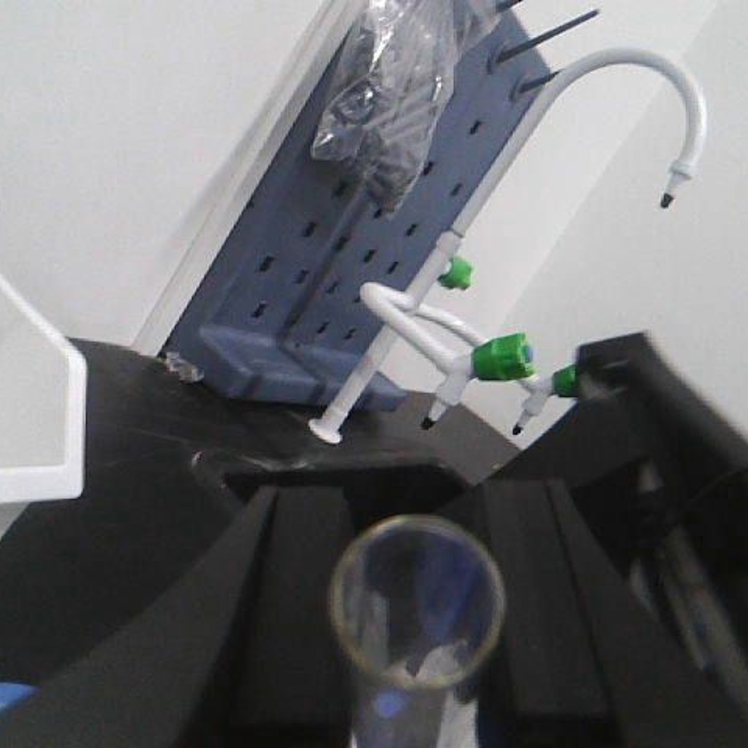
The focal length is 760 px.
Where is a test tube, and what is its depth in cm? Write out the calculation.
Pixel: (416, 596)
Edges: (334, 631), (499, 631)
Size in the image = 499 - 334 = 165 px
True size ≈ 1.9 cm
Distance from the camera = focal length · true size / size in the image = 760 · 1.9 / 165 = 8.8 cm
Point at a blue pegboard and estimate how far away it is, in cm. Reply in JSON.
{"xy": [278, 326], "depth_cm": 91.9}
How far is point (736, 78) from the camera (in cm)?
141.7
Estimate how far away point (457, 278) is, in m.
0.882
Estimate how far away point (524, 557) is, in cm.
9.9
